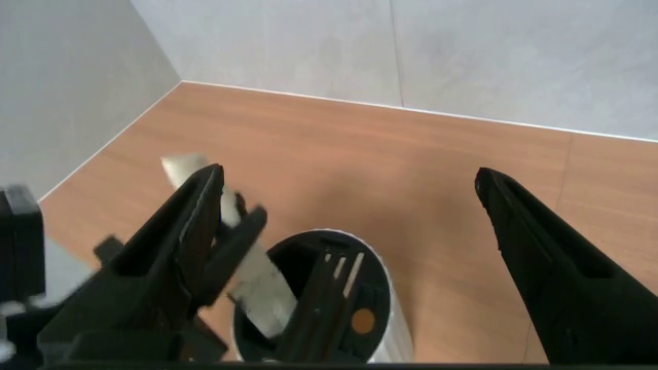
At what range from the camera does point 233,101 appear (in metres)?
1.006

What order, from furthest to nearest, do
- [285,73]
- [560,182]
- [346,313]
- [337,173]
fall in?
1. [285,73]
2. [337,173]
3. [560,182]
4. [346,313]

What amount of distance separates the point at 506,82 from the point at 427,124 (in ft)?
0.561

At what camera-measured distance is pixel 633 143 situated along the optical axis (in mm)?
556

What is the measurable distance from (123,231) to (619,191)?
3.031 ft

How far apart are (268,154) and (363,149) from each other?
0.735 feet

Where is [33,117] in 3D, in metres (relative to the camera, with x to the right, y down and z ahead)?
(-0.748, -0.170, 0.854)

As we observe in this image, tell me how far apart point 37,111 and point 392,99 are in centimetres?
89.8

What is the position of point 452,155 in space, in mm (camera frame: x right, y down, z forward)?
(241, -54, 638)

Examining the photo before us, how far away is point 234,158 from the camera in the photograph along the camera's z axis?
0.810m

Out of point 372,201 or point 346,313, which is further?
point 372,201

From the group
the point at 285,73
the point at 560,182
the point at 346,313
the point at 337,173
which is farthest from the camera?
the point at 285,73

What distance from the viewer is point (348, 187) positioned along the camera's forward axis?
0.654 meters

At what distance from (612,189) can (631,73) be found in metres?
0.174

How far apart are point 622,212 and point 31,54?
1.260 m

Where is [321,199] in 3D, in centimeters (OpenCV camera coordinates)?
(-0.9, 3.0, 64.9)

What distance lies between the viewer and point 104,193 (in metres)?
0.860

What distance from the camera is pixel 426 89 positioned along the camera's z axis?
70.3 centimetres

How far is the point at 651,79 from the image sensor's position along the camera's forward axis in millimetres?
484

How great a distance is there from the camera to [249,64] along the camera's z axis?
924 mm

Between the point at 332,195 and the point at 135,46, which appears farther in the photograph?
the point at 135,46

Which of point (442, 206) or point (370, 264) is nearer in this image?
point (370, 264)

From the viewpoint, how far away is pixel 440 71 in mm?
652
